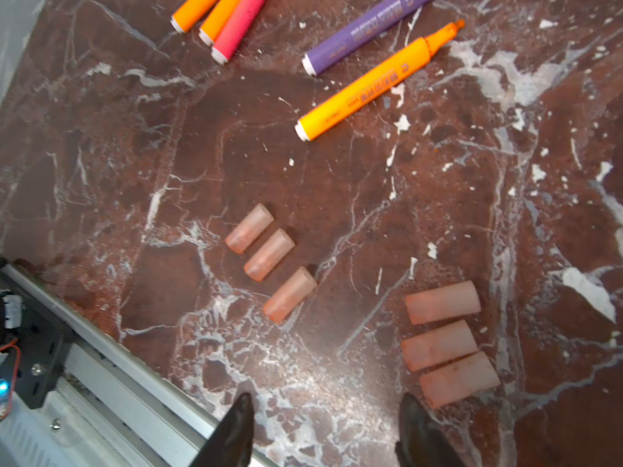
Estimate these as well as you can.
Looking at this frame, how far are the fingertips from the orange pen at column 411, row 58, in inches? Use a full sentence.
The gap from the gripper tips to the orange pen at column 411, row 58 is around 7.7 inches.
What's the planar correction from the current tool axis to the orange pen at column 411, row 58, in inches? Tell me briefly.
You'd move 2.4 inches right and 3.8 inches up.
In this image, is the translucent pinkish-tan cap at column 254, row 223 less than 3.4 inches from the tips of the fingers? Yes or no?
no
